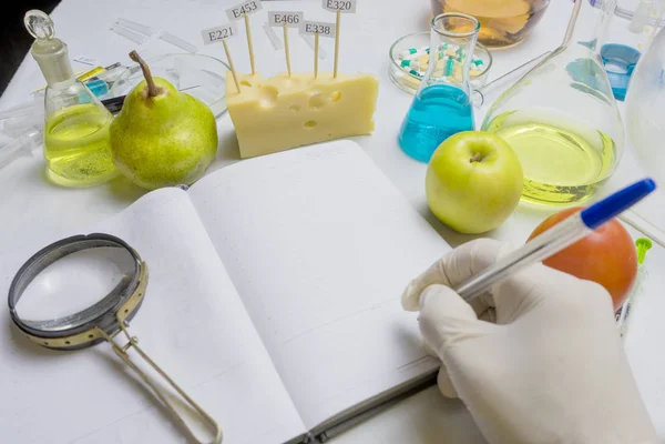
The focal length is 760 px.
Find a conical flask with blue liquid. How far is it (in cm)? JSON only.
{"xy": [442, 88], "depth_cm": 56.5}
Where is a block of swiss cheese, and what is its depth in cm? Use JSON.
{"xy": [299, 110], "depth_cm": 57.2}
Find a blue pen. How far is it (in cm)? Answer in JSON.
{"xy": [556, 239], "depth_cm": 38.7}
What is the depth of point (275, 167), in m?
0.540
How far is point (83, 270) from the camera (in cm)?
47.7
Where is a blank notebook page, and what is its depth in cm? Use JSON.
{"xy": [323, 270], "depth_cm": 47.9}
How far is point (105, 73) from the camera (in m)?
0.644
